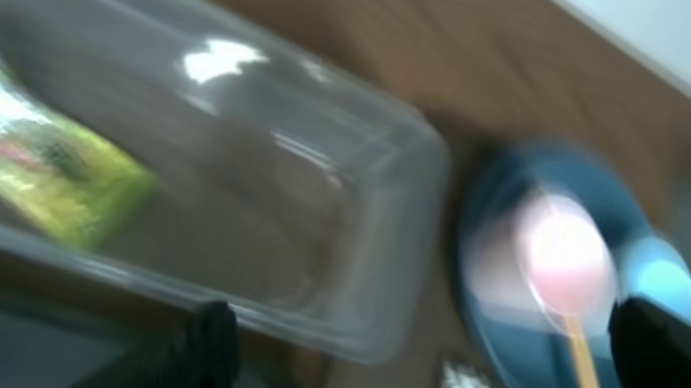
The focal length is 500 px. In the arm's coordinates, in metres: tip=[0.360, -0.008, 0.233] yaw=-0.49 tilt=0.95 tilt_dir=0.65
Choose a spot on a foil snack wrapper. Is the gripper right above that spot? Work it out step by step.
Foil snack wrapper: pixel (8, 144)
Where the gripper would land: (211, 333)
Gap right in the picture ≈ -0.115 m
Gap up in the picture ≈ 0.087 m
Picture right, in the arm's axes = (cos(yaw), sin(yaw)) = (cos(-0.49), sin(-0.49)) = (0.882, -0.471)
Picture up, in the arm's axes = (-sin(yaw), cos(yaw)) = (0.471, 0.882)
Move = gap right × picture right + gap up × picture up = -0.115 × (0.882, -0.471) + 0.087 × (0.471, 0.882) = (-0.060, 0.131) m
Goal = tip + move = (0.360, -0.008) + (-0.060, 0.131) = (0.300, 0.123) m
Length of the move = √((-0.060)² + 0.131²) = 0.144 m
Lined up (within 0.02 m)? 0.144 ≥ 0.02, so no
